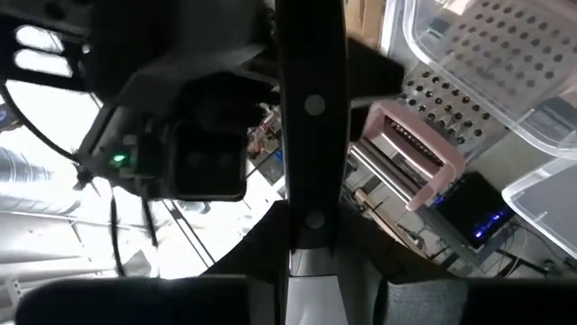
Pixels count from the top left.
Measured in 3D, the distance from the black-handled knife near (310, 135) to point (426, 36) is twenty-nine centimetres.
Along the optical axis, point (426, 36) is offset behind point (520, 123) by five centimetres.
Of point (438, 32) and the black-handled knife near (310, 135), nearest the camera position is the black-handled knife near (310, 135).
